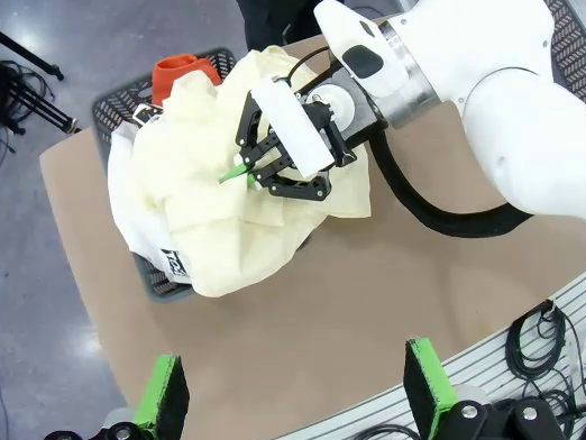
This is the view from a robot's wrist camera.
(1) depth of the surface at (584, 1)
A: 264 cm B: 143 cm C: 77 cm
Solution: B
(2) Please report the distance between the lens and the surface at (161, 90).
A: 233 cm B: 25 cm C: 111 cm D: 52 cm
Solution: D
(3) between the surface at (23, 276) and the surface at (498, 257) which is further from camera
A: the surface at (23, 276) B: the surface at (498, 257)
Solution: A
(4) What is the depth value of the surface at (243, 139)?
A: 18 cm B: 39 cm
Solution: B
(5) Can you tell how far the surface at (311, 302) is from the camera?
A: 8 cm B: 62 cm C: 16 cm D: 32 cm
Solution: B
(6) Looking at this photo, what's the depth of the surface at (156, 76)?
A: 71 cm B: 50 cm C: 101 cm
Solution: B
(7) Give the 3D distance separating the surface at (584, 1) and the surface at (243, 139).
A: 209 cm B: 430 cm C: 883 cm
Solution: A
